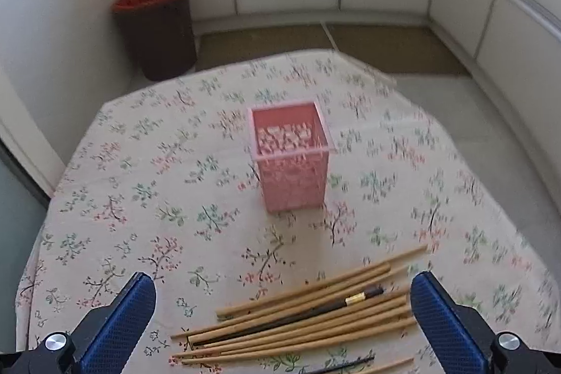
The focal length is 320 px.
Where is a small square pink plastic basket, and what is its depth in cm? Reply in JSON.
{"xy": [294, 171], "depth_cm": 31.2}
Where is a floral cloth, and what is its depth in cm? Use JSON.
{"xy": [158, 192], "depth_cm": 39.3}
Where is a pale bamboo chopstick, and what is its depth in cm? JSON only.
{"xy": [374, 331], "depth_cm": 27.9}
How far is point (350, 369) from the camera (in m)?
0.264
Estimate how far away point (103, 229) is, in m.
0.361
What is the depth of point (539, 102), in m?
0.636
